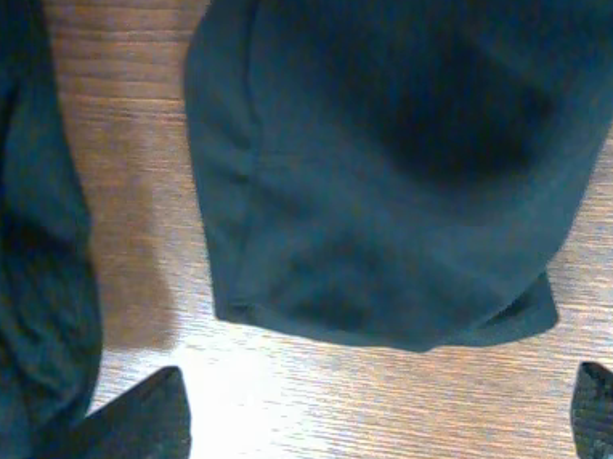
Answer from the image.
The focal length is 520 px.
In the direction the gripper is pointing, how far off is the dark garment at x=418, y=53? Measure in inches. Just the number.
3
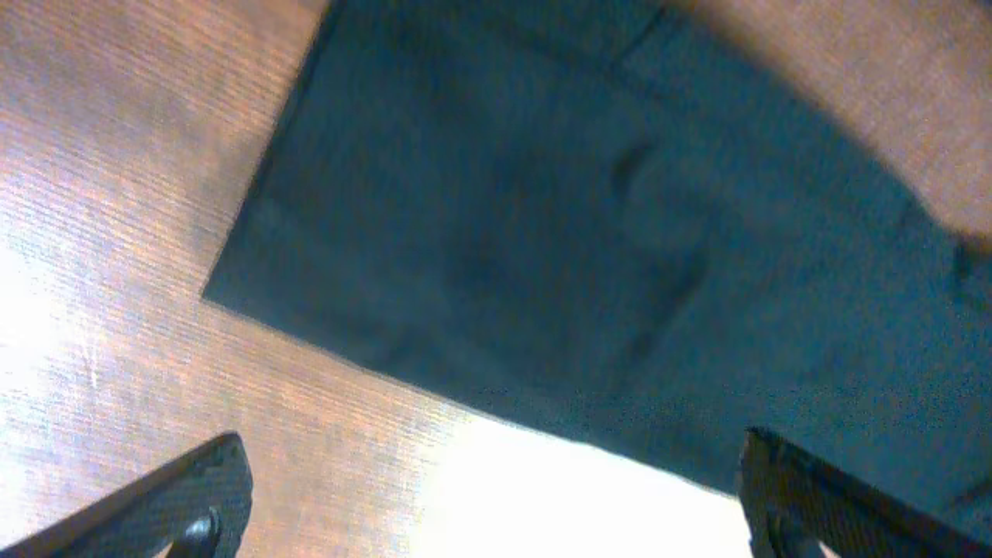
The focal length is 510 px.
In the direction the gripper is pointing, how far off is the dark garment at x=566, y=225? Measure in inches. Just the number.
3
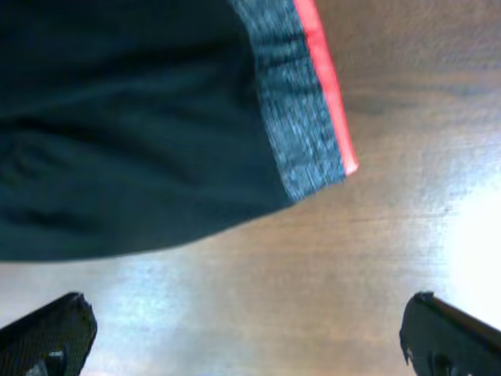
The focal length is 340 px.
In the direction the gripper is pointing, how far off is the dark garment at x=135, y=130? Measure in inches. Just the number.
7
